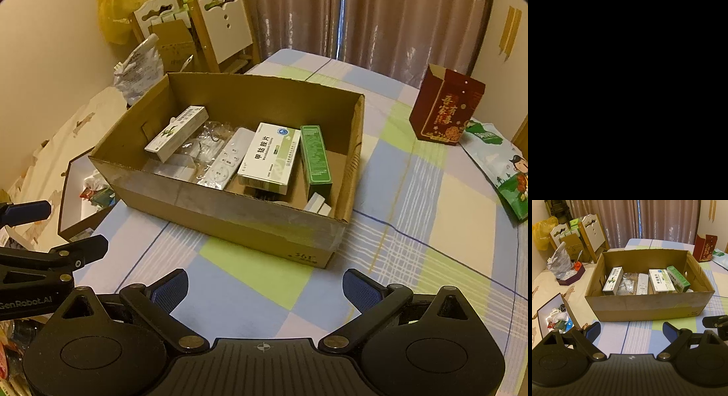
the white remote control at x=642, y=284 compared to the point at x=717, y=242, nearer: white remote control at x=642, y=284
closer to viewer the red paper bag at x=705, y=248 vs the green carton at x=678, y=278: green carton
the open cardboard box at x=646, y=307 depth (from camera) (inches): 11.1
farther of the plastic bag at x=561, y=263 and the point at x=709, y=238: plastic bag at x=561, y=263
